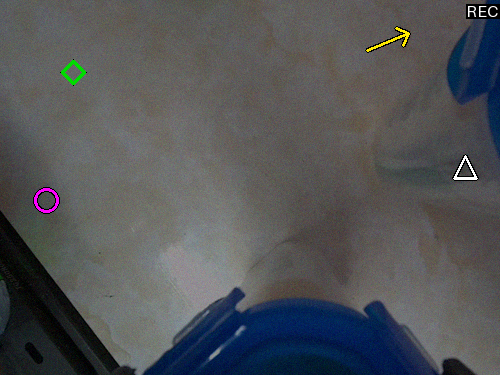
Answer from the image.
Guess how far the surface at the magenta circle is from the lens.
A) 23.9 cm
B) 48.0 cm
A
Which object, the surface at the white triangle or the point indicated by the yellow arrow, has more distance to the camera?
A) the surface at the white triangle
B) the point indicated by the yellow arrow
B
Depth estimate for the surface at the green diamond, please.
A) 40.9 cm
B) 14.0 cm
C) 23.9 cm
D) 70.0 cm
C
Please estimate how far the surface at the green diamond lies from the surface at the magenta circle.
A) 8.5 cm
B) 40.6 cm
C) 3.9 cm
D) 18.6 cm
A
